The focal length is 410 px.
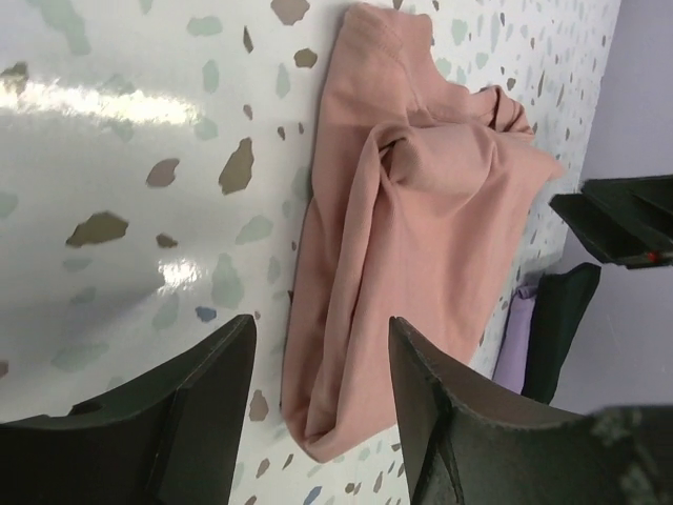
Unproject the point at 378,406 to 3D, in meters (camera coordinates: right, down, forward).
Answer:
(0.018, 0.079, 0.216)

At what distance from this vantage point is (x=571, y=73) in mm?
475

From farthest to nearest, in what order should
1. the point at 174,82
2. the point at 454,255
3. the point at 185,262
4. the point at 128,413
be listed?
the point at 454,255 > the point at 185,262 > the point at 174,82 > the point at 128,413

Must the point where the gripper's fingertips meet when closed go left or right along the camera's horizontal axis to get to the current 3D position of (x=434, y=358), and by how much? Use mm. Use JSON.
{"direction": "right", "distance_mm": 31}

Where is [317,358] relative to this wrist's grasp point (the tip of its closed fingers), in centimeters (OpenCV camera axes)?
(-0.5, 2.8, 6.3)

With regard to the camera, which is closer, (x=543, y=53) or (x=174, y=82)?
(x=174, y=82)

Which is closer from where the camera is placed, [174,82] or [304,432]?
[174,82]

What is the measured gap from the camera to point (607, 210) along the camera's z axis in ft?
1.07

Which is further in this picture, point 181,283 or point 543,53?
point 543,53

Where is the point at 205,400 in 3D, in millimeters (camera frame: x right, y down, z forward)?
(-31, 32, 91)

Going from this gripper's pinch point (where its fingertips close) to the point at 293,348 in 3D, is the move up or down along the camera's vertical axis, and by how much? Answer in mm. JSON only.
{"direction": "down", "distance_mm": 24}

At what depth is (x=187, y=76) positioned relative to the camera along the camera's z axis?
14.6cm

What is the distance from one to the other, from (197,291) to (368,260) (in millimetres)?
76

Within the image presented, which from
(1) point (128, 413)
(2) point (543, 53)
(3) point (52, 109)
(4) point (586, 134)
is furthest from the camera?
(4) point (586, 134)

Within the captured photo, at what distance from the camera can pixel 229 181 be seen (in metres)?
0.17

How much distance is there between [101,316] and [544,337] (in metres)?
0.50

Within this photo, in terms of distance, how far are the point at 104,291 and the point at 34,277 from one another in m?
0.02

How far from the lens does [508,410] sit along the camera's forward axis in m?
0.07

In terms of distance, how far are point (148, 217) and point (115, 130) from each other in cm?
3.1

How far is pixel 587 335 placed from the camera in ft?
2.27

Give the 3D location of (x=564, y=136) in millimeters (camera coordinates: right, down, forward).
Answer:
(277, -150, 510)

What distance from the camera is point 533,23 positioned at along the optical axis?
1.183 feet

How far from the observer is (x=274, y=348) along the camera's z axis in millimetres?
213

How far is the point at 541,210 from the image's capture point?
51.2 centimetres

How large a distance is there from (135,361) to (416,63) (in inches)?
8.04

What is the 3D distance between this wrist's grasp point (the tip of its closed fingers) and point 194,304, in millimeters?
59

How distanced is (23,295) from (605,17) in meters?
0.67
